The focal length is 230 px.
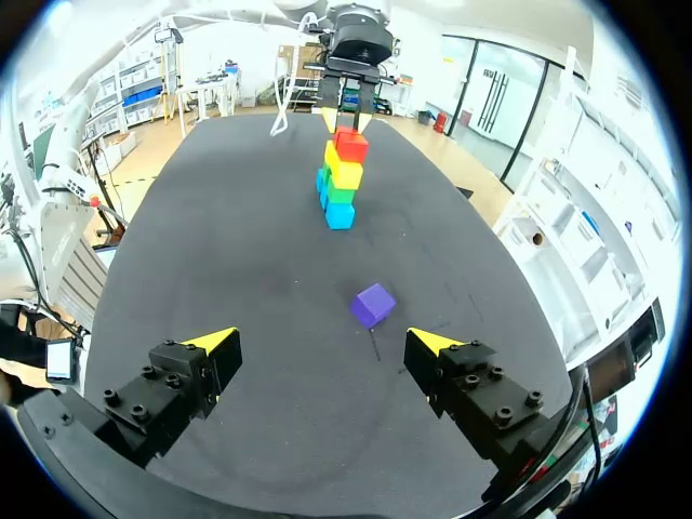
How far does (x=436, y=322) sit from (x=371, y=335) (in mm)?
82

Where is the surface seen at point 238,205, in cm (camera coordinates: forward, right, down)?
(32.3, -14.1, -7.0)

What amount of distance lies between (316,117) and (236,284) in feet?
2.187

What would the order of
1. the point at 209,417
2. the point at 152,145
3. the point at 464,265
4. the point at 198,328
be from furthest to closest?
the point at 152,145, the point at 464,265, the point at 198,328, the point at 209,417

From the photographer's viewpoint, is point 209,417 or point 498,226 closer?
point 209,417

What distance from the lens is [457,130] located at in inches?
135.06

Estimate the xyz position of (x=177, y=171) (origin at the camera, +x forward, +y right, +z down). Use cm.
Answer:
(37.5, -31.9, -16.7)

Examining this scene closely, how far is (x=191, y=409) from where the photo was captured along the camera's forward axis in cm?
5.0

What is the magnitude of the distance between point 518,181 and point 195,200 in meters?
3.806

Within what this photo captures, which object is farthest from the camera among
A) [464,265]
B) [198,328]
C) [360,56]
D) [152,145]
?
[152,145]

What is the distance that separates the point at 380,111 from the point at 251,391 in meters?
4.602

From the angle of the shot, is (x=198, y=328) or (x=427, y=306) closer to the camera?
(x=198, y=328)

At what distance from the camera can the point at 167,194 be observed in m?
0.325

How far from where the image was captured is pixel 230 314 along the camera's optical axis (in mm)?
212

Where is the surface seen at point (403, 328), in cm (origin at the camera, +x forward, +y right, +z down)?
(22.8, 7.8, 8.2)

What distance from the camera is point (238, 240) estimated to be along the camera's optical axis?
27.8 cm

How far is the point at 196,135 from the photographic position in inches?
19.93

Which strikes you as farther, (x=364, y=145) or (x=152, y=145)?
(x=152, y=145)

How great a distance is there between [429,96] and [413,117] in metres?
0.627

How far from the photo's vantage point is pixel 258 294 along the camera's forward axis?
0.233m

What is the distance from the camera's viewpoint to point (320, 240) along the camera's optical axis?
0.975 feet

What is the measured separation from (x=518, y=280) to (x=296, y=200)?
40.6cm

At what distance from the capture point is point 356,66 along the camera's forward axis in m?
0.245
